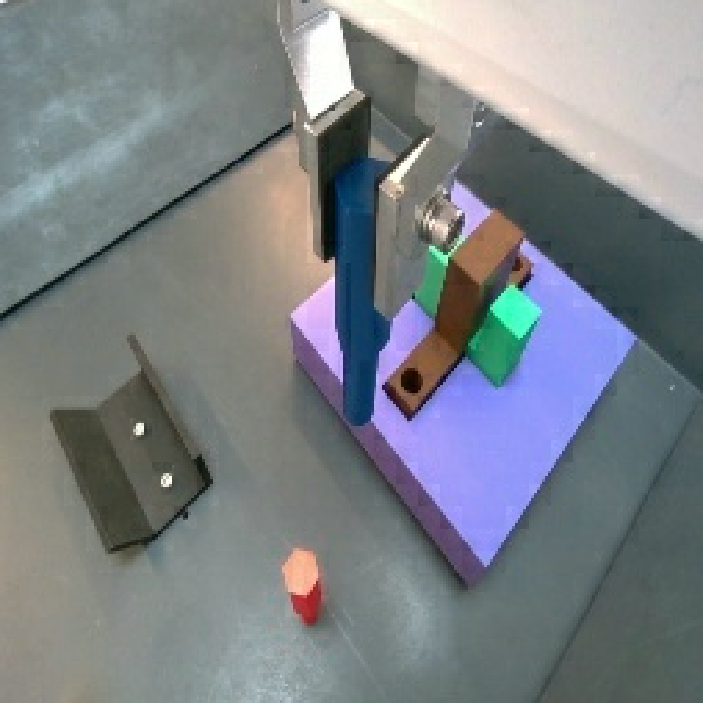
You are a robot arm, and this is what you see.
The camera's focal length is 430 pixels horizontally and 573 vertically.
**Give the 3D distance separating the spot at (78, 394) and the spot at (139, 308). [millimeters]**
about 91 millimeters

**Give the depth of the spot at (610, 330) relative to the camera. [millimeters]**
about 405 millimeters

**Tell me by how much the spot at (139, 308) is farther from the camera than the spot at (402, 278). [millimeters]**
about 330 millimeters

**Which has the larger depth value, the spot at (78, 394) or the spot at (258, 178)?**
the spot at (258, 178)

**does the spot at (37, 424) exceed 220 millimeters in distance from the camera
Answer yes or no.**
yes

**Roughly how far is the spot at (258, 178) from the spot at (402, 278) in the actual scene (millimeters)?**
about 470 millimeters

